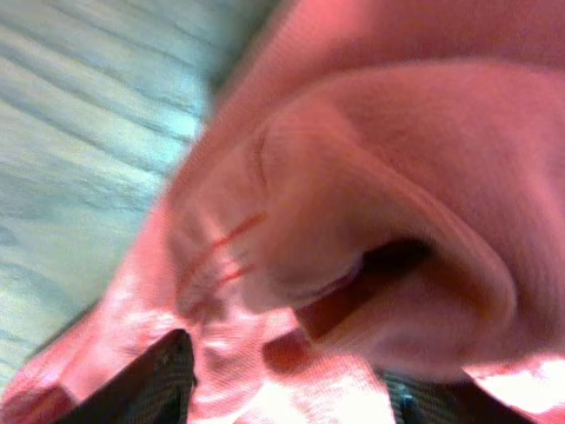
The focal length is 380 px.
the spot at pixel (241, 245) range from camera ... 8.8 cm
depth to the spot at pixel (70, 212) ... 9.9 cm
estimated depth of the fabric located at (440, 177) ... 6.7 cm
sensor-to-spot at pixel (500, 50) distance ... 7.1 cm
